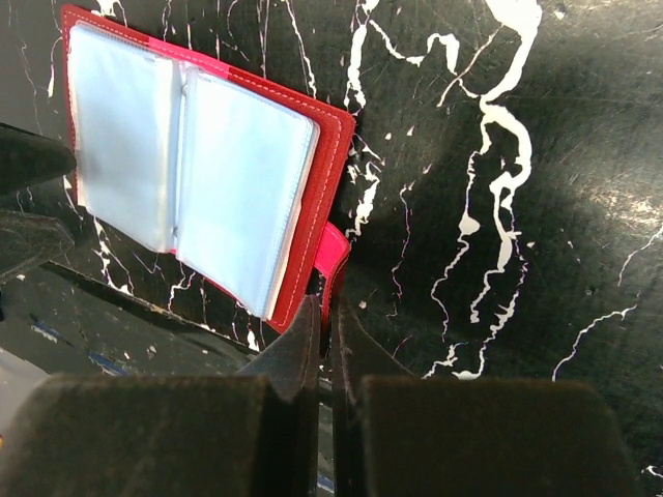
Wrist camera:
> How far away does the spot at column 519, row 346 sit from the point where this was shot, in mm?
155 millimeters
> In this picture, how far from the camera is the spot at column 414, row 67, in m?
0.133 meters
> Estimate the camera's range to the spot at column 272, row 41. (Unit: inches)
6.0 inches
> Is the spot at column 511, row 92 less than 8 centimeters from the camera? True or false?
false
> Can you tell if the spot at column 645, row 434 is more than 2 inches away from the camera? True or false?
true
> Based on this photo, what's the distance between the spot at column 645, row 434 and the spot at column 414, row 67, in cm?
15.5 centimeters
